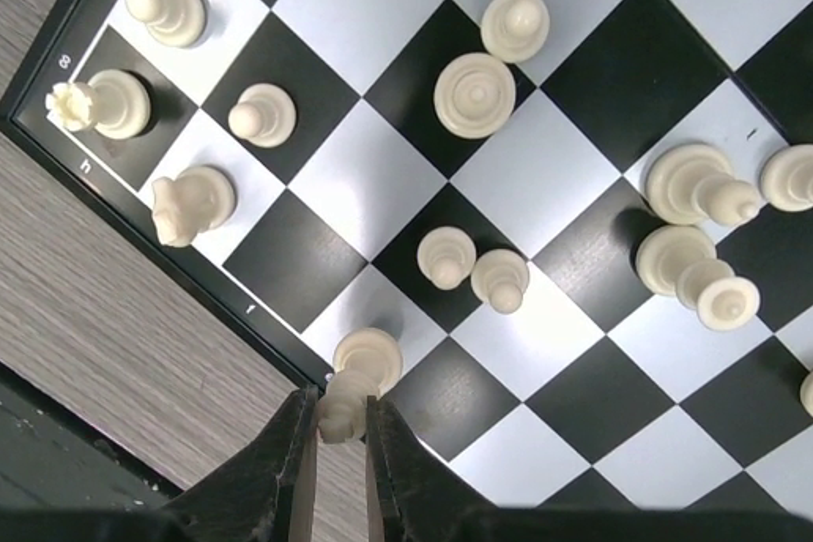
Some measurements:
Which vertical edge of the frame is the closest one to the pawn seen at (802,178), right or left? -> right
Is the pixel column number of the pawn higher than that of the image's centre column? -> yes
